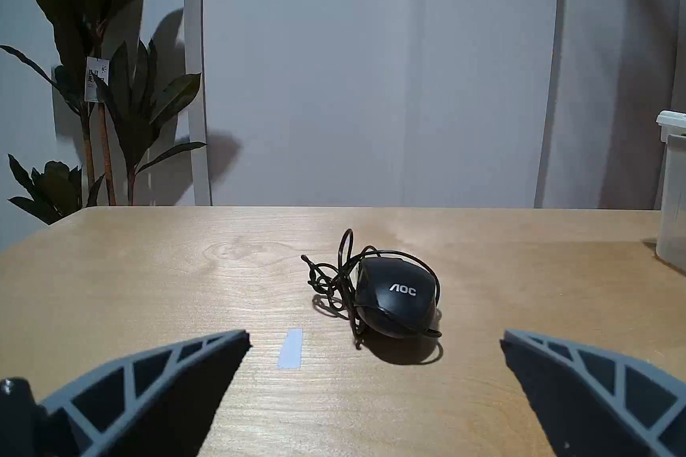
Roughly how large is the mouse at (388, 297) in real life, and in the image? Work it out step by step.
Physical size: about 5.5 cm
Edge pixels: (354, 297), (438, 297)
Apparent size = 438 - 354 = 84 px
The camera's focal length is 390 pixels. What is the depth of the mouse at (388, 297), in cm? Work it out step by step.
Depth = focal length * physical size / apparent size = 390 * 5.5 / 84 = 25.5 cm
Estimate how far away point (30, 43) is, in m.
1.175
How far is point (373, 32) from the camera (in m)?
1.425
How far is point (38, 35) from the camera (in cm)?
117.4
